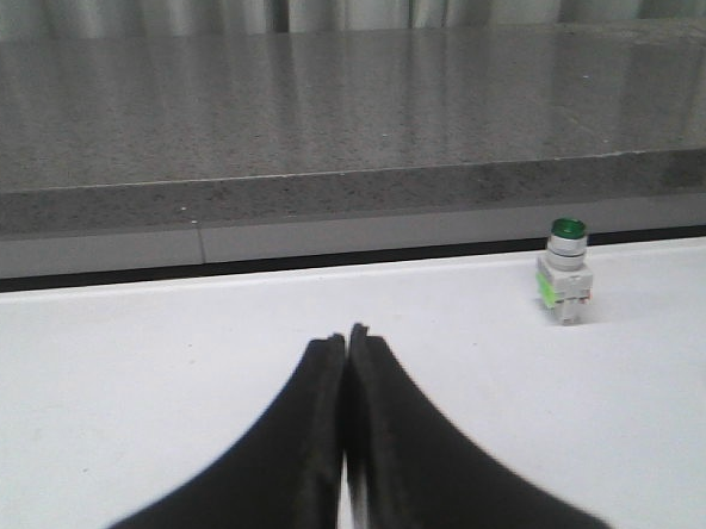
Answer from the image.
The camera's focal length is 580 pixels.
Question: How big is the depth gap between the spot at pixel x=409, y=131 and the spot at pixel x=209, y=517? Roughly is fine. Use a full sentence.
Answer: The depth gap between the spot at pixel x=209, y=517 and the farther spot at pixel x=409, y=131 is 51 cm.

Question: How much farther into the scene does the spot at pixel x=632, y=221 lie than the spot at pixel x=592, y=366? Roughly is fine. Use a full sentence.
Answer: Along the optical axis, the spot at pixel x=632, y=221 lies beyond the spot at pixel x=592, y=366 by 14 cm.

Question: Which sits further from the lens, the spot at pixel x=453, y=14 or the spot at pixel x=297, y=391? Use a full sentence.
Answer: Seen from the camera, of the spot at pixel x=297, y=391 and the spot at pixel x=453, y=14 the further one is the spot at pixel x=453, y=14.

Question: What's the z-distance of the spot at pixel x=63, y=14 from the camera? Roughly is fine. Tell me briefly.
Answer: The spot at pixel x=63, y=14 sits 98 cm from the camera.

